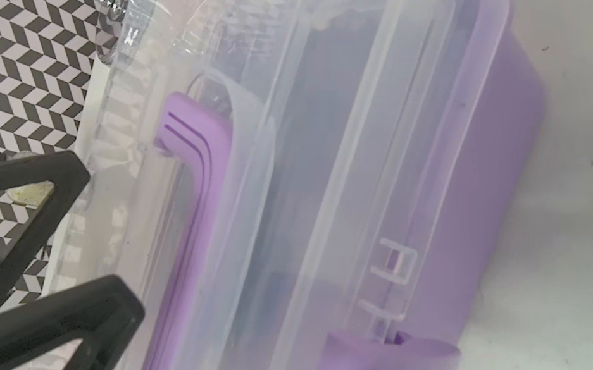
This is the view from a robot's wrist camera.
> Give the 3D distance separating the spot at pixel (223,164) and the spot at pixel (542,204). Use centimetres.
Around 12.8 centimetres.
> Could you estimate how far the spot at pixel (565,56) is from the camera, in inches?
Around 7.7 inches.
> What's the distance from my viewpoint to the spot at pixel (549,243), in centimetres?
Around 18.2 centimetres.
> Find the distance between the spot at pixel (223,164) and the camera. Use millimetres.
Around 126 millimetres.
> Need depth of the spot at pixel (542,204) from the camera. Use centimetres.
Around 18.6 centimetres.
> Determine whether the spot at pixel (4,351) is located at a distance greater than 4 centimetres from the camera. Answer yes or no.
Yes.
